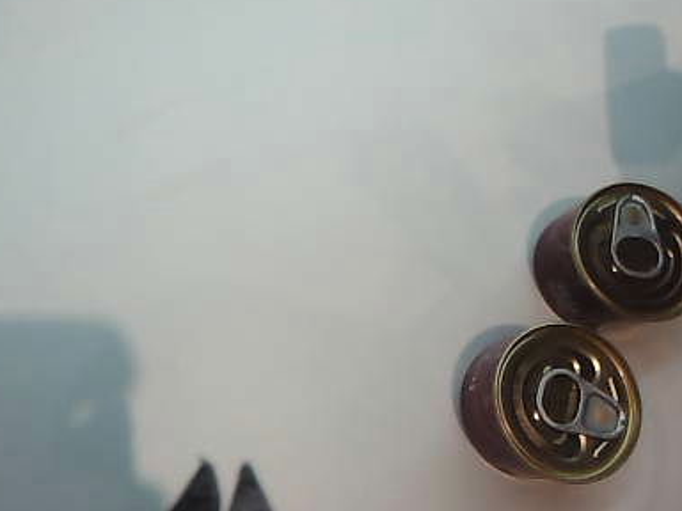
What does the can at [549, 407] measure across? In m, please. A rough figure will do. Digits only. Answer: 0.06
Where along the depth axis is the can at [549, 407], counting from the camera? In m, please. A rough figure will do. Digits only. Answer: 0.28
